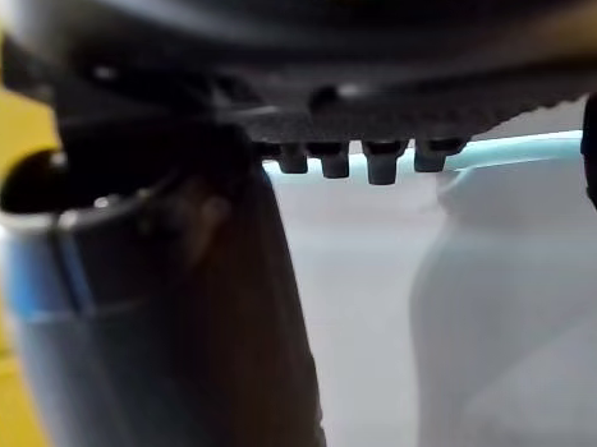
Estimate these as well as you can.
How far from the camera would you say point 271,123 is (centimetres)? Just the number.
5.7
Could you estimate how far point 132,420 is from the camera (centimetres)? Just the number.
5.7
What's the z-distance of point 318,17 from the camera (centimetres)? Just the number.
5.9
